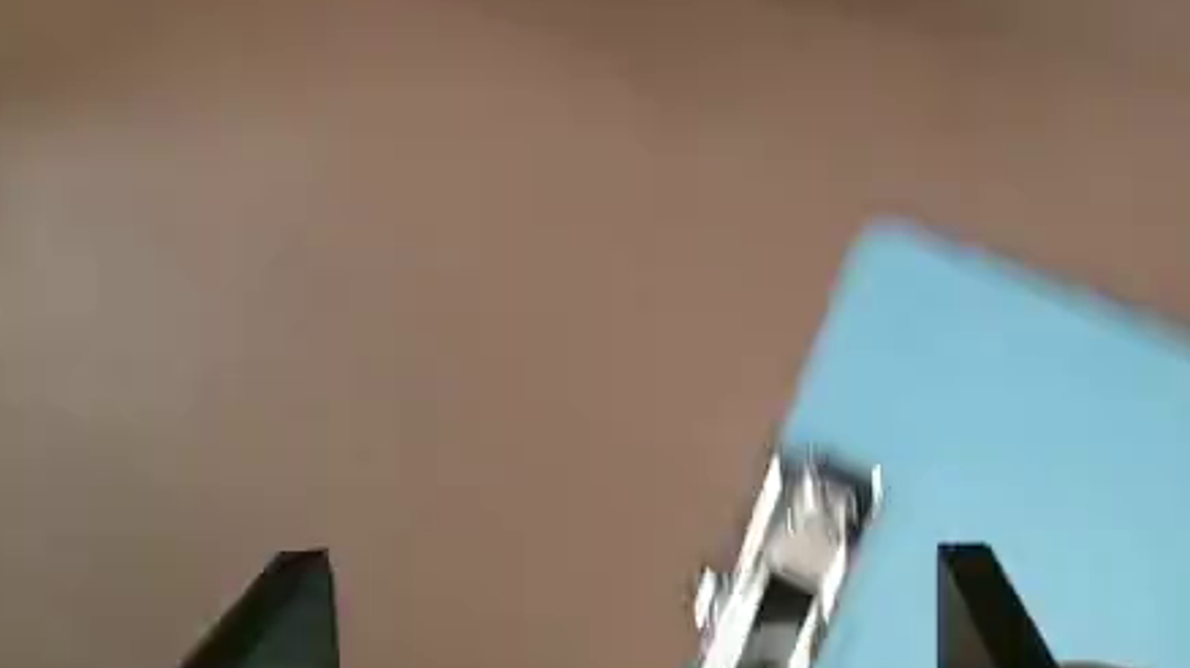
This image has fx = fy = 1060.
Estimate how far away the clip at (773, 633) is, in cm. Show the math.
Actual size ≈ 3.5 cm
Edges: (696, 603), (820, 652)
Size in the image = √((820 - 696)² + (652 - 603)²) = 133 px
Distance from the camera = focal length × actual size / size in the image = 1060 × 3.5 / 133 = 27.9 cm
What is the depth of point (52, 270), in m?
0.340
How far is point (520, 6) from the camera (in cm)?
30.2
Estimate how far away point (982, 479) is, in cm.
26.8
